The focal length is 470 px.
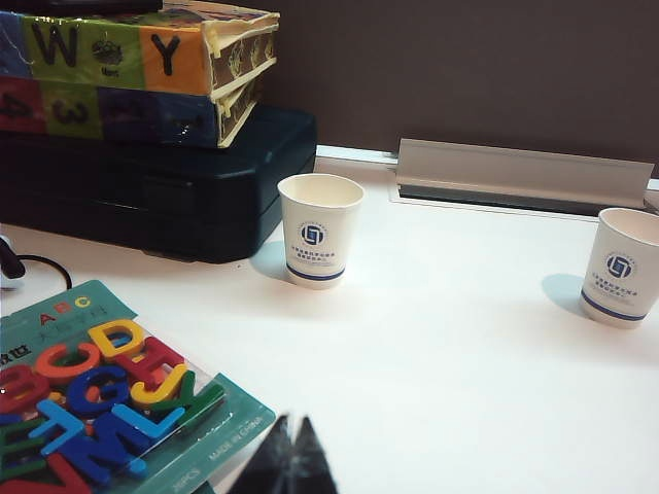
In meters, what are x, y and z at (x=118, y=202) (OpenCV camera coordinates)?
(-0.197, -0.041, 0.421)

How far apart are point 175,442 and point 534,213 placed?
1.740 feet

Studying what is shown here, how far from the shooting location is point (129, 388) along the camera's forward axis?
0.818ft

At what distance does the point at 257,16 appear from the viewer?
0.52 m

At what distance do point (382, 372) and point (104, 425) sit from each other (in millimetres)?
179

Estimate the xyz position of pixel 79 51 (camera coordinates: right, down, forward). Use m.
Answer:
(-0.205, -0.156, 0.373)

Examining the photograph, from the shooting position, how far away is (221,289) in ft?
1.32

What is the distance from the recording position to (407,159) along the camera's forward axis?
68.6cm

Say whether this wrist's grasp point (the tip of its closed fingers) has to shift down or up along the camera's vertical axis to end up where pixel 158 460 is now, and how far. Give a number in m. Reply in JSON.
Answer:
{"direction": "down", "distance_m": 0.063}

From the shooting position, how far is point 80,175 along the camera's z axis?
16.37 inches

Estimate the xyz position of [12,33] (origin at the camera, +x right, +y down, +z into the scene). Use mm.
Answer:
(-255, -169, 365)

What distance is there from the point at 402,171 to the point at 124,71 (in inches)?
16.24

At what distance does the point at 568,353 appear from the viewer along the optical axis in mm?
370

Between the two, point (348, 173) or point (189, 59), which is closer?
point (189, 59)

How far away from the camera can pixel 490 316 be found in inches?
15.92

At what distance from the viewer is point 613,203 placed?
0.68m

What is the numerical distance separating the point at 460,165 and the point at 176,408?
0.56 meters

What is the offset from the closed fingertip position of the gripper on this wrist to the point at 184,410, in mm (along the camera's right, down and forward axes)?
(-69, 45, 145)

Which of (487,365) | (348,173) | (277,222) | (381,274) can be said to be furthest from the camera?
(348,173)

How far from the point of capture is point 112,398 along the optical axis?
244 mm

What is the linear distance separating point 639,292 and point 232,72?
1.352ft

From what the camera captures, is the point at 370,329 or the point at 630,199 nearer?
the point at 370,329

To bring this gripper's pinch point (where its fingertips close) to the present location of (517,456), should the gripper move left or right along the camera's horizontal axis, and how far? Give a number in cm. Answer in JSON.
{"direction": "right", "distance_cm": 11.6}

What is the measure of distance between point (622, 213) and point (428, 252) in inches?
7.03

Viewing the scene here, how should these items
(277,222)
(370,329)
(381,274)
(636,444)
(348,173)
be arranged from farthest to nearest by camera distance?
(348,173), (277,222), (381,274), (370,329), (636,444)

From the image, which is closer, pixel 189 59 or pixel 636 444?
pixel 636 444

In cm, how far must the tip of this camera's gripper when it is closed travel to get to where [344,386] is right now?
22.9
